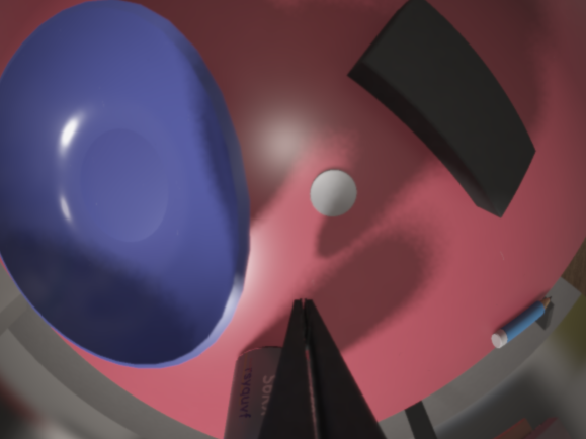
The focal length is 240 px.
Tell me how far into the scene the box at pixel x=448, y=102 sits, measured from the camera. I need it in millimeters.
74

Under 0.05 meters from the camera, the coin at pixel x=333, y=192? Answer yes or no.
No

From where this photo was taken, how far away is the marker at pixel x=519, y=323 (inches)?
5.8

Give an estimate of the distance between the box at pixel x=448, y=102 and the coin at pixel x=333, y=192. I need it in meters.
0.065

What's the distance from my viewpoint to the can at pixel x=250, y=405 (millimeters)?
95

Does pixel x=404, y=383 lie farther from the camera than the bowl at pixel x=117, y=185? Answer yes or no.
Yes

